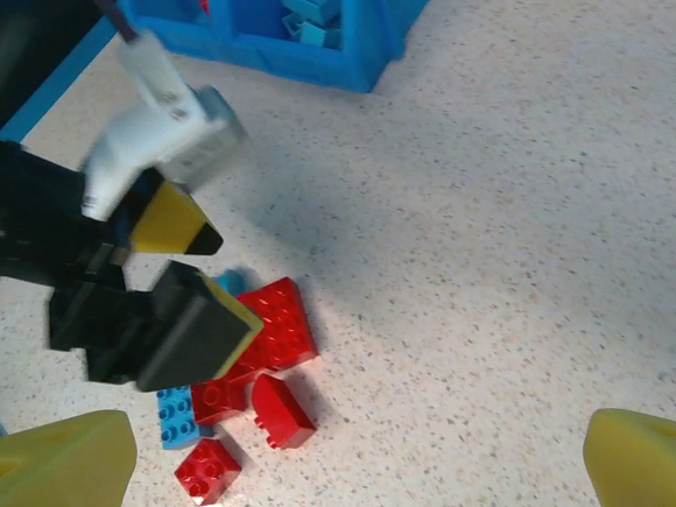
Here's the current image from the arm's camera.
My hand camera: how far up or down to the bin located at (315,58) from my aim? A rough figure will do. Answer: up 2 inches
Teleop check — nudging the hand 8.3 inches forward, would it still be short of the bin located at (315,58)? Answer yes or no. Answer: yes
The bin located at (315,58) is to the right of the end effector, true? Answer yes or no. Answer: no
